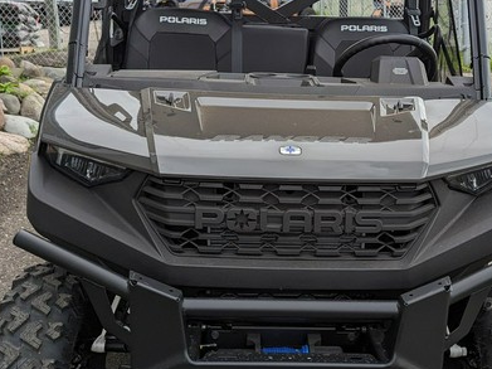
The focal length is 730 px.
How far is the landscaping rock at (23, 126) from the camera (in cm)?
708.2
